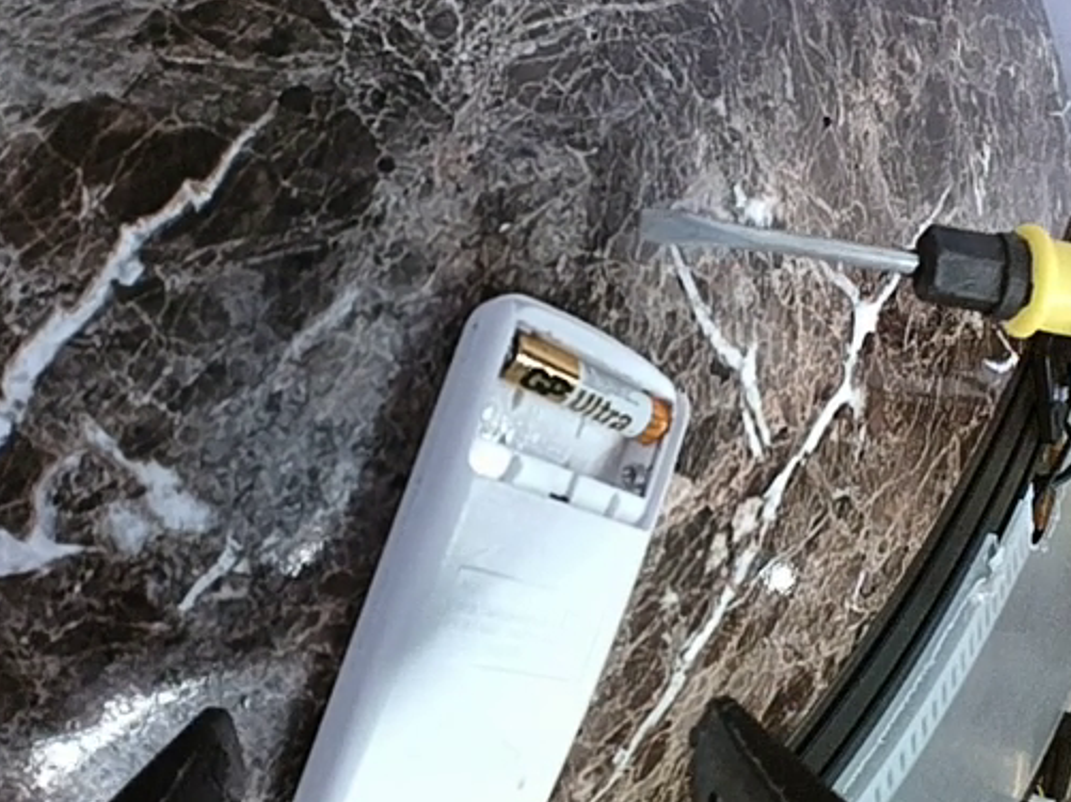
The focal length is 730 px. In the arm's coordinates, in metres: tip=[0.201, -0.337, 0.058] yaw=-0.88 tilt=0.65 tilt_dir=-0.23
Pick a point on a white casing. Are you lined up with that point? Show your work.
White casing: pixel (502, 587)
Going straight down, the gripper lands at: (381, 669)
Offset right in the picture: about 0.023 m
Offset up in the picture: about 0.011 m
Picture right, in the arm's axes = (cos(yaw), sin(yaw)) = (cos(-0.88), sin(-0.88)) = (0.637, -0.771)
Picture up, in the arm's axes = (-sin(yaw), cos(yaw)) = (0.771, 0.637)
Move = offset right * picture right + offset up * picture up = 0.023 * (0.637, -0.771) + 0.011 * (0.771, 0.637) = (0.023, -0.011) m
Goal = tip + move = (0.201, -0.337) + (0.023, -0.011) = (0.224, -0.348) m
Length of the move = sqrt(0.023^2 + (-0.011)^2) = 0.025 m
Lined up (within 0.02 m)? 0.025 >= 0.02, so no
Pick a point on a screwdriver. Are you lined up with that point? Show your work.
Screwdriver: pixel (1033, 280)
Going straight down, the gripper lands at: (381, 669)
Offset right in the picture: about 0.079 m
Offset up in the picture: about 0.064 m
Picture right, in the arm's axes = (cos(yaw), sin(yaw)) = (cos(-0.88), sin(-0.88)) = (0.637, -0.771)
Picture up, in the arm's axes = (-sin(yaw), cos(yaw)) = (0.771, 0.637)
Move = offset right * picture right + offset up * picture up = 0.079 * (0.637, -0.771) + 0.064 * (0.771, 0.637) = (0.100, -0.020) m
Goal = tip + move = (0.201, -0.337) + (0.100, -0.020) = (0.301, -0.357) m
Length of the move = sqrt(0.100^2 + (-0.020)^2) = 0.102 m
Lined up (within 0.02 m)? 0.102 >= 0.02, so no
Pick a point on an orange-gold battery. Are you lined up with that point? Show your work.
Orange-gold battery: pixel (540, 365)
Going straight down, the gripper lands at: (381, 669)
Offset right in the picture: about 0.035 m
Offset up in the picture: about 0.050 m
Picture right, in the arm's axes = (cos(yaw), sin(yaw)) = (cos(-0.88), sin(-0.88)) = (0.637, -0.771)
Picture up, in the arm's axes = (-sin(yaw), cos(yaw)) = (0.771, 0.637)
Move = offset right * picture right + offset up * picture up = 0.035 * (0.637, -0.771) + 0.050 * (0.771, 0.637) = (0.061, 0.005) m
Goal = tip + move = (0.201, -0.337) + (0.061, 0.005) = (0.262, -0.332) m
Length of the move = sqrt(0.061^2 + 0.005^2) = 0.061 m
Lined up (within 0.02 m)? 0.061 >= 0.02, so no
